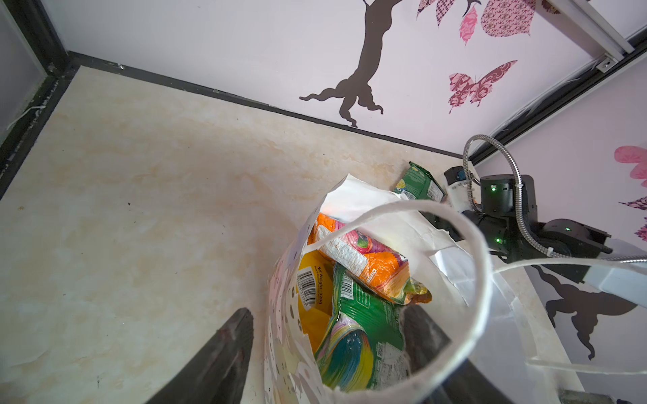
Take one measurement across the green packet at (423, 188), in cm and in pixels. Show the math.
True size: about 12.7 cm
Edges: (403, 176), (441, 199)
Size in pixels = sqrt((441 - 403)^2 + (199 - 176)^2) = 44 px
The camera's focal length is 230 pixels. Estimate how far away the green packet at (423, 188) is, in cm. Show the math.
Distance from the camera = focal length * true size / size in pixels = 230 * 12.7 / 44 = 66.4 cm
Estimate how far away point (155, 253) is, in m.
0.330
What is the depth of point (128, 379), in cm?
26.3
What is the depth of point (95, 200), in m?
0.331
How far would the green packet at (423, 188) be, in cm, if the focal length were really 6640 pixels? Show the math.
Distance from the camera = focal length * true size / size in pixels = 6640 * 12.7 / 44 = 1916.5 cm
